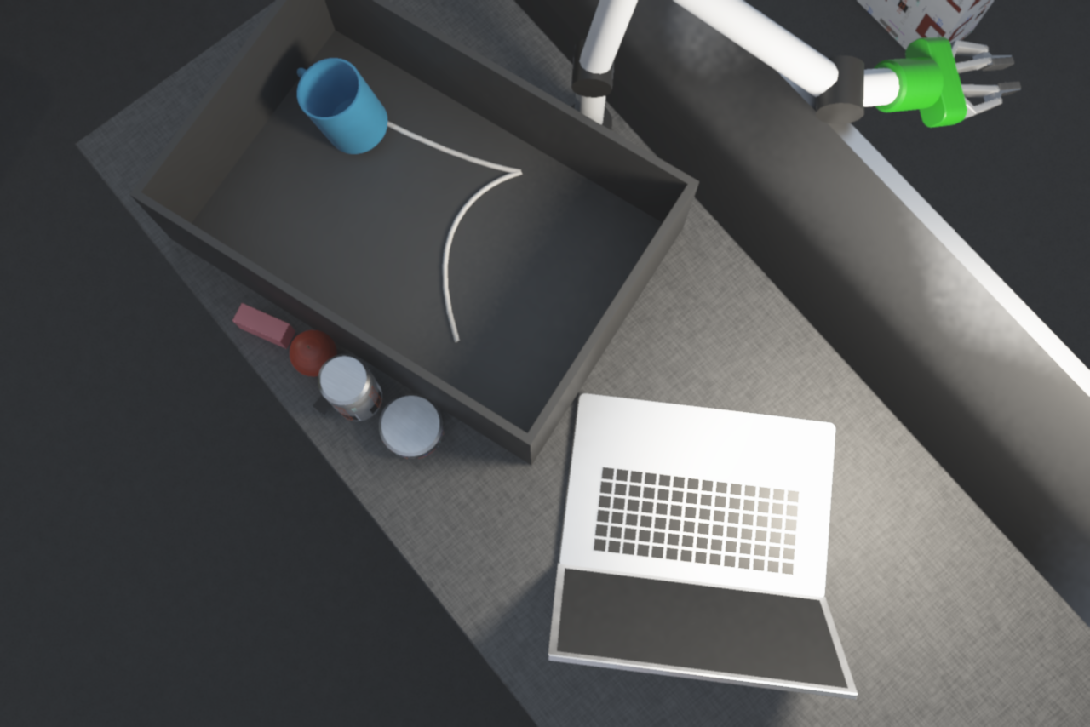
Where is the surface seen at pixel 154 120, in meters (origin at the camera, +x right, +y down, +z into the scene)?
(-0.564, -0.351, 1.655)

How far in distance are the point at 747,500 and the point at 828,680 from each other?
28.3cm

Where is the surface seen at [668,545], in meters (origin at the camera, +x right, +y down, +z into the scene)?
(0.163, 0.239, 1.505)

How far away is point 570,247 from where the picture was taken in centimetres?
160.9

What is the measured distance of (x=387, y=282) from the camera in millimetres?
1597

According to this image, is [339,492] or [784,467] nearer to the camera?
[784,467]

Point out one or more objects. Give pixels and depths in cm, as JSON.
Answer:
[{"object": "block", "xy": [264, 325], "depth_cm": 154.3}]

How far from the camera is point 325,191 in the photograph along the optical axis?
5.340ft

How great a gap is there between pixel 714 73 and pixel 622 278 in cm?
31.2

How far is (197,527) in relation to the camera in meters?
2.322

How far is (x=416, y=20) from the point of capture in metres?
1.505

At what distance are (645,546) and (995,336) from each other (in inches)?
20.02

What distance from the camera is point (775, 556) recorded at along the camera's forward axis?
4.926ft

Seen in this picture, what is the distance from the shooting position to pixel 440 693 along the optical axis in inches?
88.53

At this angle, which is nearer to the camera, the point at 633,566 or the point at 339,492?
the point at 633,566

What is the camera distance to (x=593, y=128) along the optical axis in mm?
1470

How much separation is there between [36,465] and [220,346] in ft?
1.448

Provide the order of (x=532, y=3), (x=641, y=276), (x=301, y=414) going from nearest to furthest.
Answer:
(x=641, y=276)
(x=301, y=414)
(x=532, y=3)
